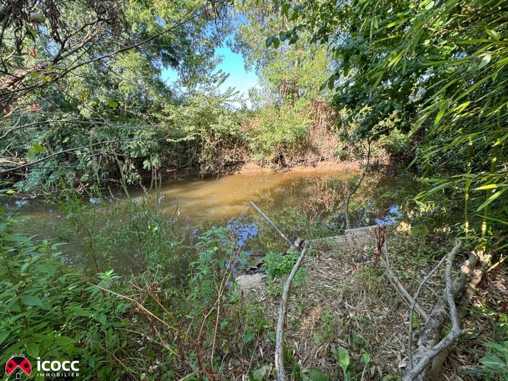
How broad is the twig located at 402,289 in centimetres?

~5 cm

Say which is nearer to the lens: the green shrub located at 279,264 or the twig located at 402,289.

the twig

